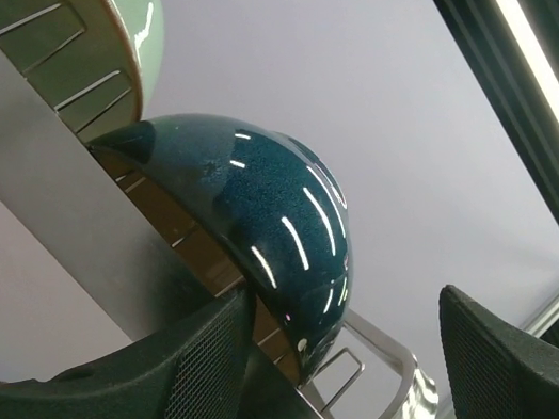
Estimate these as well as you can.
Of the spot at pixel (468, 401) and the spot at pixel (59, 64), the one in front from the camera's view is the spot at pixel (468, 401).
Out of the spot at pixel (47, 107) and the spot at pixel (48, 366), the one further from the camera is the spot at pixel (48, 366).
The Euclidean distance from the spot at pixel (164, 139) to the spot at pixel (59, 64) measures 5.1 centimetres.
